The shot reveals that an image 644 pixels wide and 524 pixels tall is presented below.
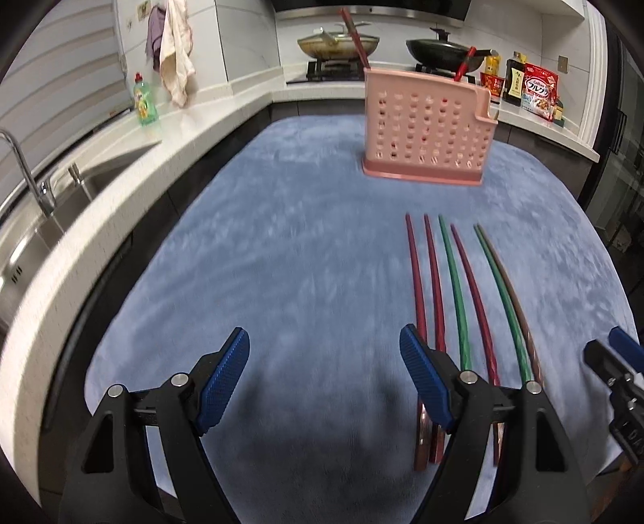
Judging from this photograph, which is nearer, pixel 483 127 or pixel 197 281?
pixel 197 281

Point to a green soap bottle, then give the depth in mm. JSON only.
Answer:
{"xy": [143, 100], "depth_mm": 584}

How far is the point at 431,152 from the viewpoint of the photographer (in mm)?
280

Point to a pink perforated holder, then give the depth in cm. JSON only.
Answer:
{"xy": [426, 129], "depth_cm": 26.0}

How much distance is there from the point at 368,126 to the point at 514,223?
0.230 metres

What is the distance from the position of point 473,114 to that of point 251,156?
0.355m

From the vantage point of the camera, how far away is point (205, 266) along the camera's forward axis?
0.748 ft

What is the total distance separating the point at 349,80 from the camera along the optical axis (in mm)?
668

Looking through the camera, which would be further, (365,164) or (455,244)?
(365,164)

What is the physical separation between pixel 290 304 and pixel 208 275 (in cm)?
9.0

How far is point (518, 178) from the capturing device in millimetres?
332

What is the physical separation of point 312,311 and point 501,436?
0.589ft

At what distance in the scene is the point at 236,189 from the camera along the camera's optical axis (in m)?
0.319

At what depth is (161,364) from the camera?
161 mm

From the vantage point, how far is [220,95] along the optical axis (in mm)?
629

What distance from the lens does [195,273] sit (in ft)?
0.732

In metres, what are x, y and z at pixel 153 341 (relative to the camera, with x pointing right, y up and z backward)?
(-0.150, -0.071, -0.174)

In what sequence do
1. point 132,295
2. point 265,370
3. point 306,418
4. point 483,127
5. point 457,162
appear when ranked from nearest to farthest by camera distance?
point 306,418, point 265,370, point 132,295, point 483,127, point 457,162

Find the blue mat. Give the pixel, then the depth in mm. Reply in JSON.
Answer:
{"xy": [302, 241], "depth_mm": 242}

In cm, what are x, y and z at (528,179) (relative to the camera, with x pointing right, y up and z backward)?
(39.3, 15.6, -33.2)
